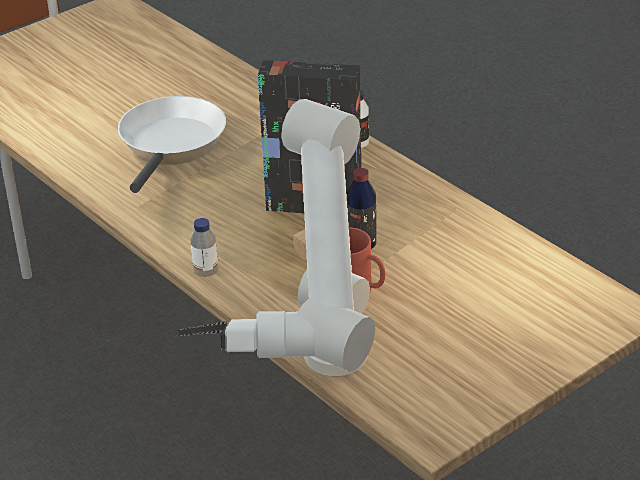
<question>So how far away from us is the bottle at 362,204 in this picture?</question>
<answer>2.91 meters from the camera.</answer>
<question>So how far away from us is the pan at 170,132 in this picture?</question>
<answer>3.35 meters from the camera.</answer>
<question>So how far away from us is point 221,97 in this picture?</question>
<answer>3.48 meters from the camera.</answer>
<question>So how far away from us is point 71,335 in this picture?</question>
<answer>3.91 meters from the camera.</answer>
